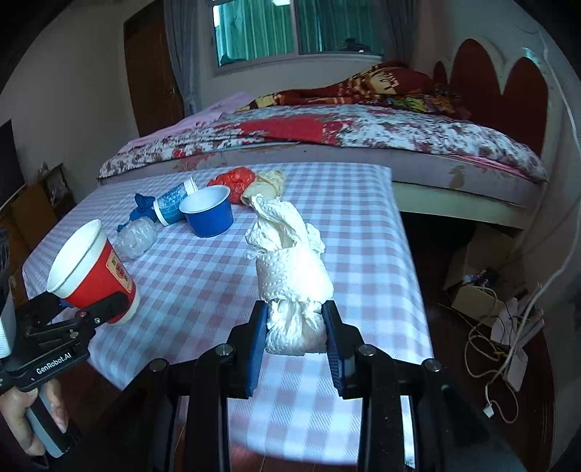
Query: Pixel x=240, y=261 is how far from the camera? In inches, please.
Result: I'd say 10.6 inches.
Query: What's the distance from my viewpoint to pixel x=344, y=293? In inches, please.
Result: 8.4 inches or so.
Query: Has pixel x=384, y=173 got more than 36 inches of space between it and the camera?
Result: no
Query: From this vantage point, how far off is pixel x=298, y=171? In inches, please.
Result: That's 18.4 inches.
